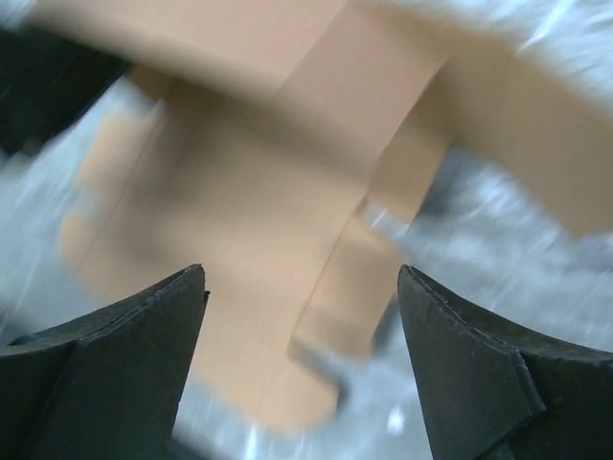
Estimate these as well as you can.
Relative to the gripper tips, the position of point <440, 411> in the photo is lower.
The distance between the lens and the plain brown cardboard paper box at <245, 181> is 251 millimetres.
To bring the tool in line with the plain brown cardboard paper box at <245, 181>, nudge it left.
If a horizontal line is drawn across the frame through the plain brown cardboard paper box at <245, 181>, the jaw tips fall below it.
